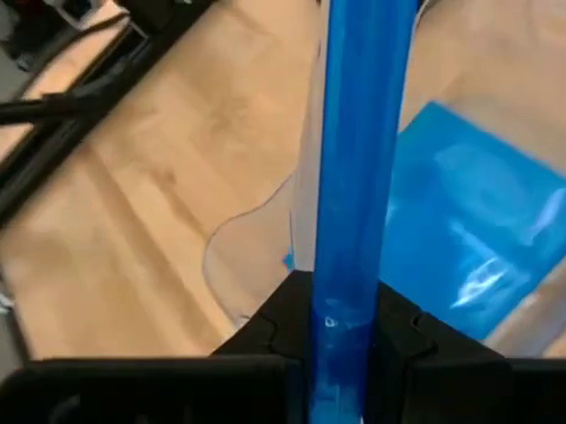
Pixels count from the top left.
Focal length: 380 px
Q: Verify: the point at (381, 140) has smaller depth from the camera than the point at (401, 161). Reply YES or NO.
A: YES
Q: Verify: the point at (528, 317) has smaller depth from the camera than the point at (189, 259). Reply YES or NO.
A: YES
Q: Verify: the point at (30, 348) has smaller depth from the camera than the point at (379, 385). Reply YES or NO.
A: NO
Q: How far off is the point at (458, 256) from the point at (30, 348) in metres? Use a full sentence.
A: The vector from the point at (30, 348) to the point at (458, 256) has a length of 0.437 meters.
